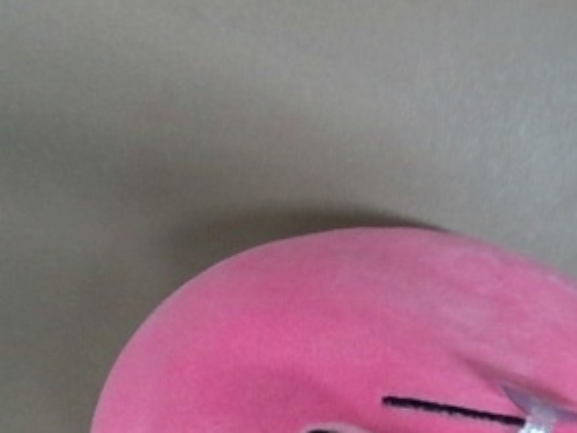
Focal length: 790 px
(1) Does this frame include the plush? Return a boolean.
Solution: true
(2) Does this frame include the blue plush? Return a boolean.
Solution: false
